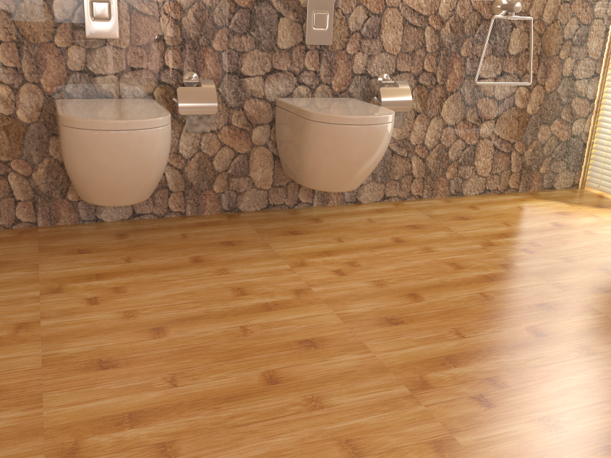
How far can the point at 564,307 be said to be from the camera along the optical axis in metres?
2.08

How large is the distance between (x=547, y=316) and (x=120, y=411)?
1312 mm

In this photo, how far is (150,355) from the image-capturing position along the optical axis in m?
1.67

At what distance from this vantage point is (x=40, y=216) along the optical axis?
8.35 ft

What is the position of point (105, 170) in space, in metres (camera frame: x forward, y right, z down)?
(2.13, -0.67, -0.19)

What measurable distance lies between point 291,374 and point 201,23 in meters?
1.54

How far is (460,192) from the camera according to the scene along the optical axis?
3279mm

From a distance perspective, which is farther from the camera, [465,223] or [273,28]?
[465,223]

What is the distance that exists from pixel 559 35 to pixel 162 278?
2326mm

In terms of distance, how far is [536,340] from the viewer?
1.85 m

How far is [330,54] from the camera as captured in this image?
2785 millimetres

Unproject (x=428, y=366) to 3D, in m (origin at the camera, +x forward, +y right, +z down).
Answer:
(1.69, 0.32, 0.36)

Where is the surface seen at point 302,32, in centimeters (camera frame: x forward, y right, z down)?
(271, -1, -82)

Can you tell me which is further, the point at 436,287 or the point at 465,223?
the point at 465,223

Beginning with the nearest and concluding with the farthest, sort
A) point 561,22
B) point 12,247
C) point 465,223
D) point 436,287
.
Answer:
point 436,287 < point 12,247 < point 465,223 < point 561,22

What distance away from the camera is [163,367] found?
162 cm

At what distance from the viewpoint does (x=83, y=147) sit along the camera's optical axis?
208 centimetres

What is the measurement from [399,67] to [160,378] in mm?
1913

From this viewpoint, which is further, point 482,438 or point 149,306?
point 149,306

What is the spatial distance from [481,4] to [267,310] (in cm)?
189

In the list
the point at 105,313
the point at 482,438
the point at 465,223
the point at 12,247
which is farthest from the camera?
the point at 465,223

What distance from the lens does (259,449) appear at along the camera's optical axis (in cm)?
133

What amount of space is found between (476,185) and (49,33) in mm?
2103
